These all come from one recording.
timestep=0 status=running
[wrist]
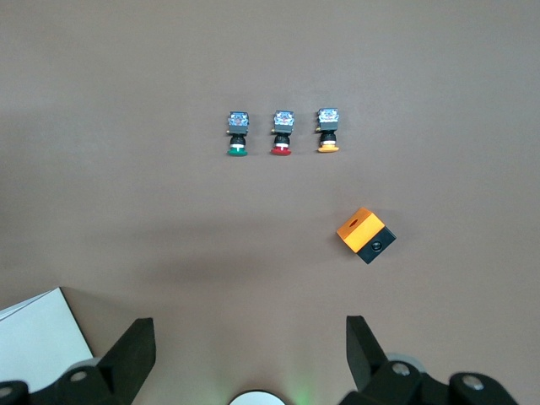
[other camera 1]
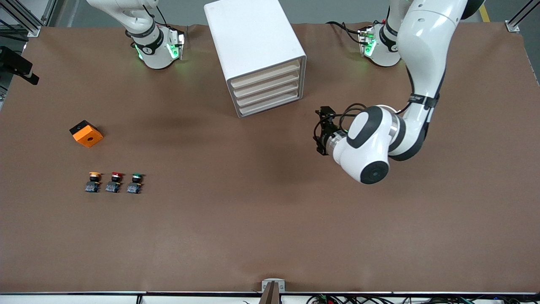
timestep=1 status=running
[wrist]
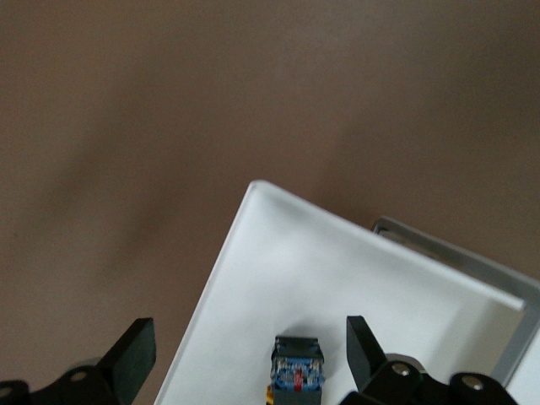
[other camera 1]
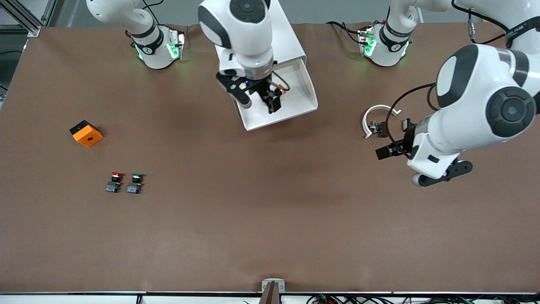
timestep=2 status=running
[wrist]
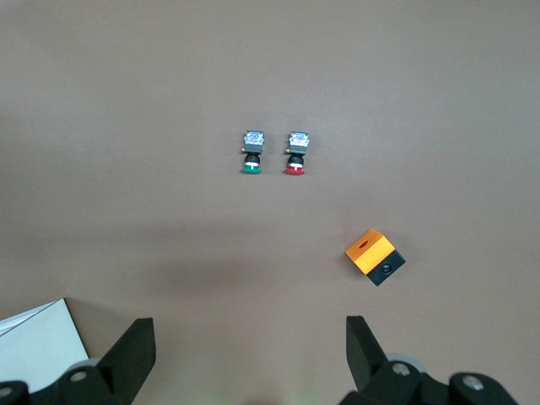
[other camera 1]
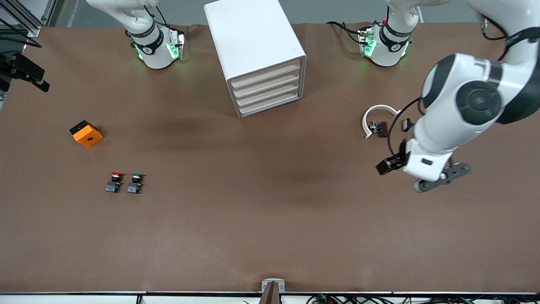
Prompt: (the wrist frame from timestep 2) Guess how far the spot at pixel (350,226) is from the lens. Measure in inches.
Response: 25.9

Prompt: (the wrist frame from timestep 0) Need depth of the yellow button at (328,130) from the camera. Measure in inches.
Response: 24.1

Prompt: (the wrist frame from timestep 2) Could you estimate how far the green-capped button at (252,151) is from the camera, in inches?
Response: 24.4

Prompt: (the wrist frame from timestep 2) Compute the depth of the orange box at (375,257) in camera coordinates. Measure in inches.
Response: 23.0

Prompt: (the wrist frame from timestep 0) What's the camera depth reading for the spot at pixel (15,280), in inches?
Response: 26.8

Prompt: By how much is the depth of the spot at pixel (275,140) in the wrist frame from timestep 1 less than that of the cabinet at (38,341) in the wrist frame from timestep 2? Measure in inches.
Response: 5.4

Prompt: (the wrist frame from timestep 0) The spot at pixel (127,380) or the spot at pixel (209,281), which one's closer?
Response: spot at pixel (127,380)

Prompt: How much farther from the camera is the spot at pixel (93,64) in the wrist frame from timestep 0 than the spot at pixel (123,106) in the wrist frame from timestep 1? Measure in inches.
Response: 7.2

